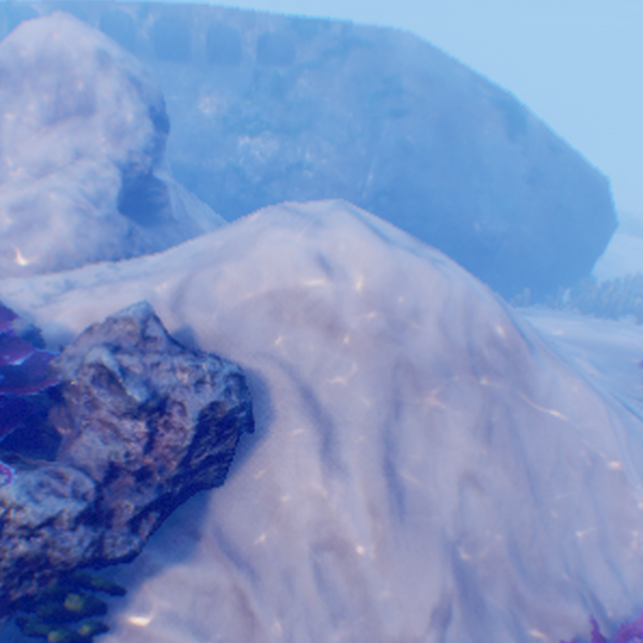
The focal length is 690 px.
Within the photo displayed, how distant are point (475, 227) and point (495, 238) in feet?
1.89

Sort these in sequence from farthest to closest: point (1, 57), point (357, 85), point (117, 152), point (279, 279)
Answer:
point (357, 85) > point (1, 57) > point (117, 152) > point (279, 279)

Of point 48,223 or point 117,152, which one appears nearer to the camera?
point 48,223

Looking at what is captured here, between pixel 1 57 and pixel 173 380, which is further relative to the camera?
pixel 1 57

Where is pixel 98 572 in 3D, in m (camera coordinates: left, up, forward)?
(2.09, -2.34, 5.97)

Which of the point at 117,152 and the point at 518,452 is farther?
the point at 117,152

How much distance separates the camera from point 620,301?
1881 centimetres

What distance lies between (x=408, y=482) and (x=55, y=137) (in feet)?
27.4

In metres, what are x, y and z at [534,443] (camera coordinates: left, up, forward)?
(-2.15, -1.30, 7.20)

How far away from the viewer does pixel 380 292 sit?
7.11 metres

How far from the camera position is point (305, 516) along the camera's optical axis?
6160 mm

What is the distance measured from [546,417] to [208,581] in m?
3.96

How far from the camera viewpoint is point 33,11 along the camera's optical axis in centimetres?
1877

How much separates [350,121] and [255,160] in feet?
7.68

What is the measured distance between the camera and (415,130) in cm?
1701

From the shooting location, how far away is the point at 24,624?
5.29 meters

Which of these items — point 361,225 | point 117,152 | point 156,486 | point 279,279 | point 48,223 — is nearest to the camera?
point 156,486

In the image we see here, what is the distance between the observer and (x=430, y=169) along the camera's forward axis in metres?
16.9

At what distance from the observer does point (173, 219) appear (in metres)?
12.3

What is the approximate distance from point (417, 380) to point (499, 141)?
1203cm

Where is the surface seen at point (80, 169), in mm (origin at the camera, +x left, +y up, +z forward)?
(3718, 2243, 10772)

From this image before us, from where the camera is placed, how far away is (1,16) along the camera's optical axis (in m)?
19.0

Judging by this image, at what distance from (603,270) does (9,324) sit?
22.5 metres
